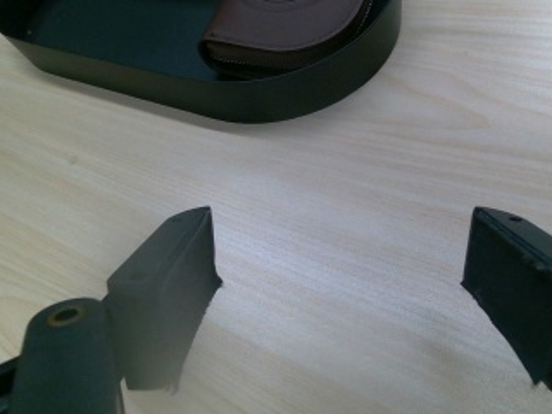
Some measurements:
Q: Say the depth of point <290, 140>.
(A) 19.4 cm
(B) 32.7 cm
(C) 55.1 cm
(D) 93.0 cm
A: (A) 19.4 cm
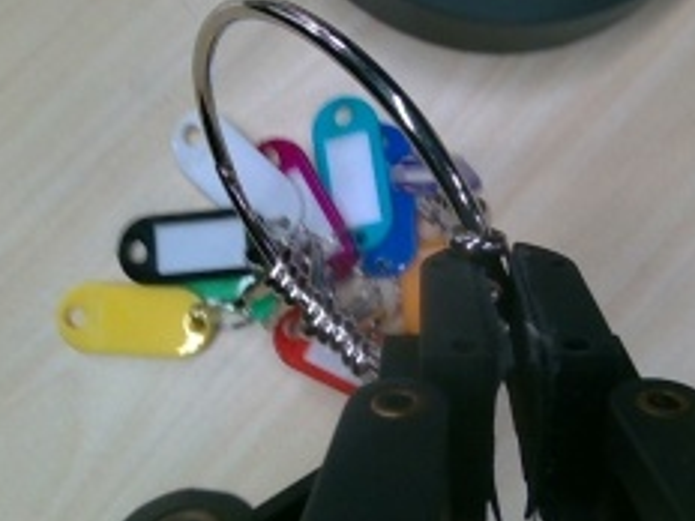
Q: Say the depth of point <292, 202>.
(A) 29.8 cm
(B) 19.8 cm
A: (B) 19.8 cm
